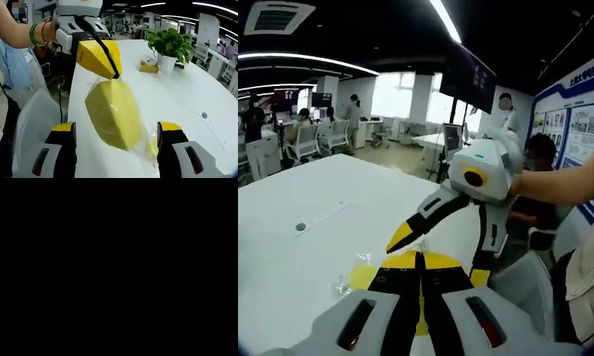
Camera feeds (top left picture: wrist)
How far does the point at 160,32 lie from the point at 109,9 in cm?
572.8

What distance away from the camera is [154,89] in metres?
0.505

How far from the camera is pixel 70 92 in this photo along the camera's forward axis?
48.0 centimetres

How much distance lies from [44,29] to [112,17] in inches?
237.83

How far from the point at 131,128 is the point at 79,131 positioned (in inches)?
11.52

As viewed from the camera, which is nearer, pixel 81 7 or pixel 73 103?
pixel 81 7

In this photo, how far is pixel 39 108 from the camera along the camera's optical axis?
9.28 inches

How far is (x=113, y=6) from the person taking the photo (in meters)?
4.059

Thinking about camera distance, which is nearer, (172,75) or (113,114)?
(113,114)

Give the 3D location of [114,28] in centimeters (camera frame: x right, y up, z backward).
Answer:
(-21.4, 359.4, -491.7)

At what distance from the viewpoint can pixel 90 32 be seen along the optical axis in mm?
108

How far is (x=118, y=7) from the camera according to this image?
4128 millimetres

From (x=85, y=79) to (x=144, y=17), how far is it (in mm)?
5730

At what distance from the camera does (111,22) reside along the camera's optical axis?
473.4 centimetres

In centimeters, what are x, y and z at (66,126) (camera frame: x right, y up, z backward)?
(-5.7, -4.3, -8.9)

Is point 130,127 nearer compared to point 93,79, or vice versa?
point 130,127

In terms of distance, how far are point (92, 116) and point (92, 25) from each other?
13.5 cm

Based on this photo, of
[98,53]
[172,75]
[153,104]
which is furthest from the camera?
[172,75]

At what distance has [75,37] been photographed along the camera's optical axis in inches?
3.47

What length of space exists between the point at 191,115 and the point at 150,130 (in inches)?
8.74

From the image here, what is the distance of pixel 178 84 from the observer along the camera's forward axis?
52.8 cm

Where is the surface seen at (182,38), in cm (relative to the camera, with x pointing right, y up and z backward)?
(41.3, 31.3, -45.4)

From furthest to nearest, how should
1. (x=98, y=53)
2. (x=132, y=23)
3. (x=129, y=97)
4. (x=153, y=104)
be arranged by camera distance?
(x=132, y=23)
(x=153, y=104)
(x=129, y=97)
(x=98, y=53)
